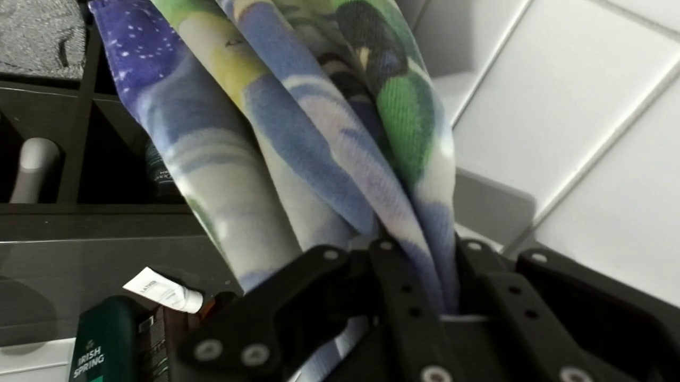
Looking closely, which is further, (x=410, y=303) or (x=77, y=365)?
(x=77, y=365)

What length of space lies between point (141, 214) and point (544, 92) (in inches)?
17.94

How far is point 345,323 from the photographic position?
123mm

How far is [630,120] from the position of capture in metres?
0.15

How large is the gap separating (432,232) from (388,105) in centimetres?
4.8

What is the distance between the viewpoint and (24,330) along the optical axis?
0.49 m

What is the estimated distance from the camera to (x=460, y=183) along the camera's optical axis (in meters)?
0.22

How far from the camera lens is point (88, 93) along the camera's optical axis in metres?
0.63

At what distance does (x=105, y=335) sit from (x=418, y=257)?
1.589 ft

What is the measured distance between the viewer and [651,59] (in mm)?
142

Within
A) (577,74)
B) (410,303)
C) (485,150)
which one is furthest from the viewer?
(485,150)

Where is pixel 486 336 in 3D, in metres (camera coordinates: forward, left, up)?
(0.090, -0.034, -0.034)

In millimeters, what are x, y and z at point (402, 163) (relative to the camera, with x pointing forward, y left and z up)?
(139, -22, 10)

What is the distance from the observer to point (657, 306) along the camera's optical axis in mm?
99

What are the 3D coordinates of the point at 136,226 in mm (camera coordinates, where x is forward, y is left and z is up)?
(461, 241, -43)

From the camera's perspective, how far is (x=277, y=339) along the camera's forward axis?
88 mm

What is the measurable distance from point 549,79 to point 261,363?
0.554 feet

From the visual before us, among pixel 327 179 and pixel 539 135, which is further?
pixel 539 135

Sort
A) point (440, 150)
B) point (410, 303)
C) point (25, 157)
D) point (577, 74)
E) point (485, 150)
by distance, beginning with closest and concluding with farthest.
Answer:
point (410, 303), point (440, 150), point (577, 74), point (485, 150), point (25, 157)

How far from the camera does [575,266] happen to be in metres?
0.12

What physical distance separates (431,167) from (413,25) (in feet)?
0.53

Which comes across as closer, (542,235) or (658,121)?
(658,121)

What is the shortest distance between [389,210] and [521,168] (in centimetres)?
9.4
